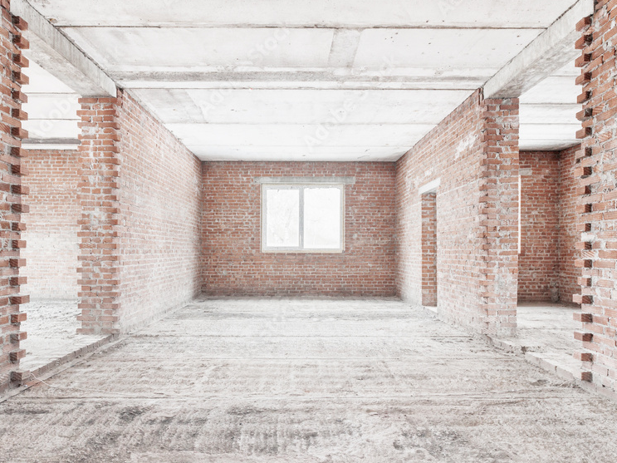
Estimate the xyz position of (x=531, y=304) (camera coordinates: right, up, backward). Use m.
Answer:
(4.20, -1.38, -8.36)

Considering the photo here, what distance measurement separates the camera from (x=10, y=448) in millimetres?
2345

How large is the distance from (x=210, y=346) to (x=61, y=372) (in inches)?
60.1

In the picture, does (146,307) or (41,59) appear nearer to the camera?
(41,59)

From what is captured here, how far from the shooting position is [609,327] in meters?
3.30

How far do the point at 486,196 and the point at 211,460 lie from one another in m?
4.37

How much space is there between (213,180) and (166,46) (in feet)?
18.9

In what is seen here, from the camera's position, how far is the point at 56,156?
9117mm

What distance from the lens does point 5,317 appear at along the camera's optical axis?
10.8 feet

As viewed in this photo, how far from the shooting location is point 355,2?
3.65 m

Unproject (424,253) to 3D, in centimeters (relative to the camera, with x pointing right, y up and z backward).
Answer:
(213, -40, -808)

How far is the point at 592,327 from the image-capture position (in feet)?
11.5

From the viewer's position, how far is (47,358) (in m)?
3.93

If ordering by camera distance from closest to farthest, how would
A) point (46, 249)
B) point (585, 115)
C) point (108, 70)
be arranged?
1. point (585, 115)
2. point (108, 70)
3. point (46, 249)

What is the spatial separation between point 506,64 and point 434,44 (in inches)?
40.2

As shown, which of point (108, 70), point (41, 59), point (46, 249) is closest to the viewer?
point (41, 59)

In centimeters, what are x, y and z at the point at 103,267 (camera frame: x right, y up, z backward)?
(-250, -44, -522)

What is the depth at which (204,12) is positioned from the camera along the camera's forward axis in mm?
3771

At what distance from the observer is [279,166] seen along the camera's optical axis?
33.1 ft

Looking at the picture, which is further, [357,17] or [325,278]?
[325,278]

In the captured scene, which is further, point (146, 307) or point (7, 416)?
point (146, 307)

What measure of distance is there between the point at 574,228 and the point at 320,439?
26.5ft

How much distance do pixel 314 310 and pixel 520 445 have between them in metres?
5.32
